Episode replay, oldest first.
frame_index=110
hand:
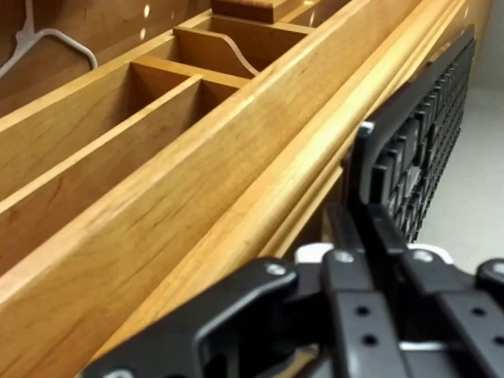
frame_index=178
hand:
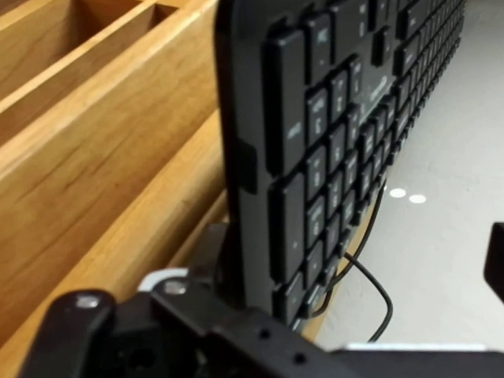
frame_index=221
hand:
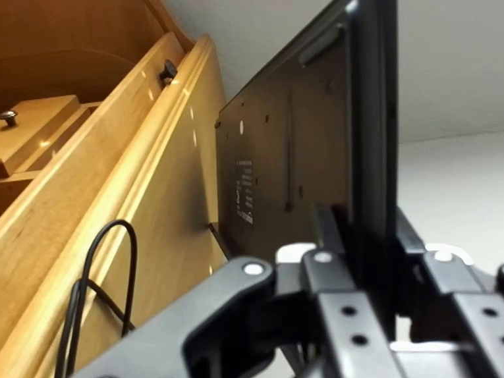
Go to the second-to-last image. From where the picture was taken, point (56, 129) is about 15.9 centimeters away.
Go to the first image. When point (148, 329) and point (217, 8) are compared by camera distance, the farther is point (217, 8).
